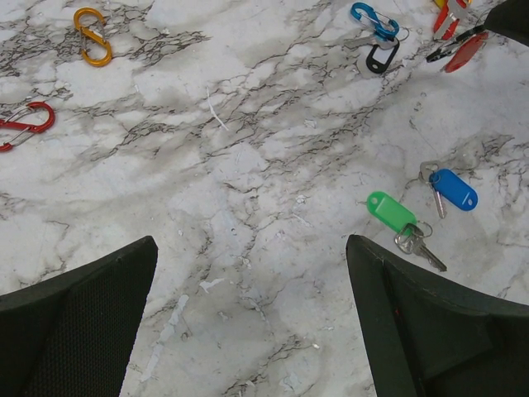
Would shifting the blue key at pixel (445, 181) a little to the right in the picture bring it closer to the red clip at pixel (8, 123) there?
no
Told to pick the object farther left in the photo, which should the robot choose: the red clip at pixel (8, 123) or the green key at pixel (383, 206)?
the red clip
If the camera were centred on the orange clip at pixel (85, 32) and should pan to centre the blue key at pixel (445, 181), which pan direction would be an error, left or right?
left
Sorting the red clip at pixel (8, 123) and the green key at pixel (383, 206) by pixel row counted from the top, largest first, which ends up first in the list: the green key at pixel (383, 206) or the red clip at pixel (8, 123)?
the green key
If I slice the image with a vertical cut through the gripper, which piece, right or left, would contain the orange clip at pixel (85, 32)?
left
